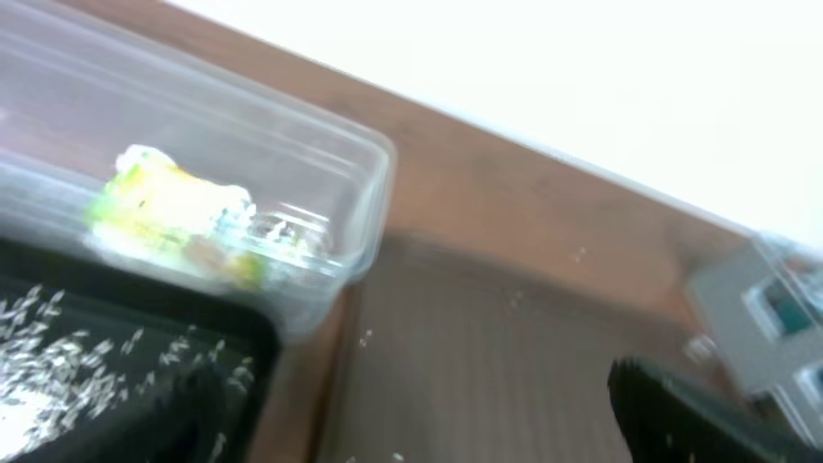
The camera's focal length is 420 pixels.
Estimate depth: the black tray at (116, 302). Answer in a sentence. Answer: The camera is 25.5 cm from the black tray at (116, 302).
The black tray at (116, 302) is on the left or the right of the end effector? Answer in a sentence. Answer: For the black tray at (116, 302), it's left.
